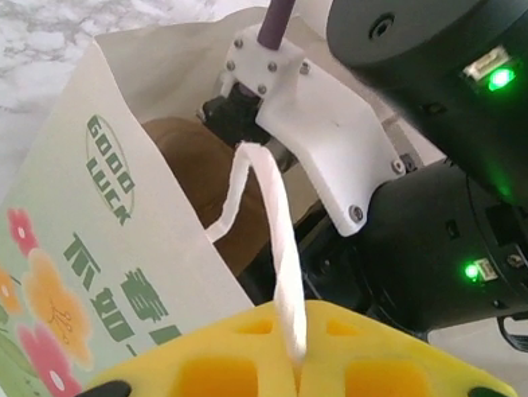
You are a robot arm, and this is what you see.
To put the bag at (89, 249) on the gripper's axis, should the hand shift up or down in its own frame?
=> Move down.
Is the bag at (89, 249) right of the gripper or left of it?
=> For the bag at (89, 249), it's left.
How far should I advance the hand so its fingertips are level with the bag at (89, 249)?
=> 0.090 m from the fingertips.
